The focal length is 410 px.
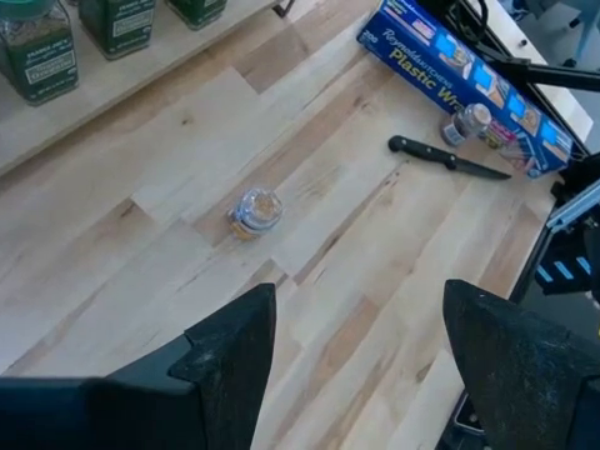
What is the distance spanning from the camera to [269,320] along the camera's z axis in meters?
0.10

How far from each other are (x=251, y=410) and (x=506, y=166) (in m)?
0.61

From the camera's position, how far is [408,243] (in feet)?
1.59

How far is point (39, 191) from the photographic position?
1.131 ft

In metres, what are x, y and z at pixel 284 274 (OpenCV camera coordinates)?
(-0.015, 0.050, 0.412)

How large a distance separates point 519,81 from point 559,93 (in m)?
0.12

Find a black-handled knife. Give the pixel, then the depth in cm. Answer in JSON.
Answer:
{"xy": [448, 156], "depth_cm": 53.2}

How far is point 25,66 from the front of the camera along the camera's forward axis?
0.897ft

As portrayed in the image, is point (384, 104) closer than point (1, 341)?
No

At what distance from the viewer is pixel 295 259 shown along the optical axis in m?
0.42

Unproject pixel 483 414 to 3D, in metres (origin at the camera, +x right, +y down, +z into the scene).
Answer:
(0.039, 0.041, 0.084)

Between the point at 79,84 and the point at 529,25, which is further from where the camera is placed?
the point at 529,25

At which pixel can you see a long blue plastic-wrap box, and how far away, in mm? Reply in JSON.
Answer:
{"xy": [466, 69], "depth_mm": 520}

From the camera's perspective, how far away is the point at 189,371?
0.201 ft

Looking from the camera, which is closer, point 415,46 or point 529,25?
point 415,46

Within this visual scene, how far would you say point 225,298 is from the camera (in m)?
0.38

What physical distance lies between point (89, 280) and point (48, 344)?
2.19 inches

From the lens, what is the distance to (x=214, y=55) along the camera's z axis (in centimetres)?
44.2

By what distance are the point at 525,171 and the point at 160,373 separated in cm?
65.4
